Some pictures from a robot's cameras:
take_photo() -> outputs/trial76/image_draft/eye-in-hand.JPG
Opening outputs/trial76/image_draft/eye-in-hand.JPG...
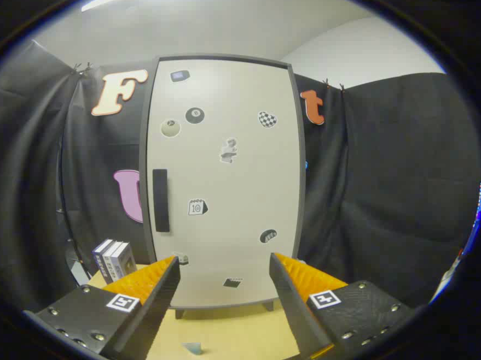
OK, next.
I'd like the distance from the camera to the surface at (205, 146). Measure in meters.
0.389
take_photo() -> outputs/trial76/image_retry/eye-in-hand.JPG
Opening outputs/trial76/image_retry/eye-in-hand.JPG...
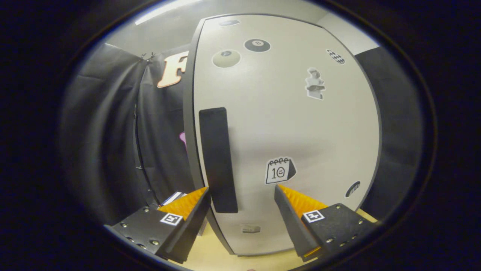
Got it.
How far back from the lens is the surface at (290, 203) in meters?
0.100
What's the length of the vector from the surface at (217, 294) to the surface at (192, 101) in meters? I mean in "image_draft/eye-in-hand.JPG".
0.607
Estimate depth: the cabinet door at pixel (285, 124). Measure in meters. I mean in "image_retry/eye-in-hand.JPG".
0.149
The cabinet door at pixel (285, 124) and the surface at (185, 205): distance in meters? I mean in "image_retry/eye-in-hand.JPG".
0.155
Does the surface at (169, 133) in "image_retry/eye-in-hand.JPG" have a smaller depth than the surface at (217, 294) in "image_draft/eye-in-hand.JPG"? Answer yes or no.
No.
